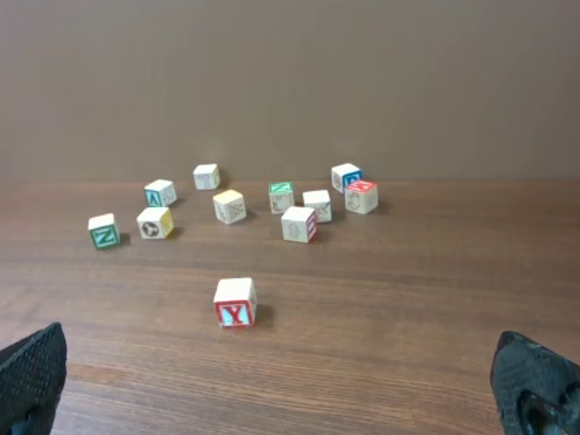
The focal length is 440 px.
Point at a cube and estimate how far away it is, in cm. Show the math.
Position in the image: (236, 295)
Opposite edges: (235, 278), (235, 326)
Size in the image = 326 - 278 = 48 px
Physical size ≈ 4.1 cm
Depth = focal length · physical size / size in the image = 440 · 4.1 / 48 = 37.6 cm
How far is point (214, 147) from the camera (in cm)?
67.7
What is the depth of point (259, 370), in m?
0.339
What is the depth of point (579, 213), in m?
0.485
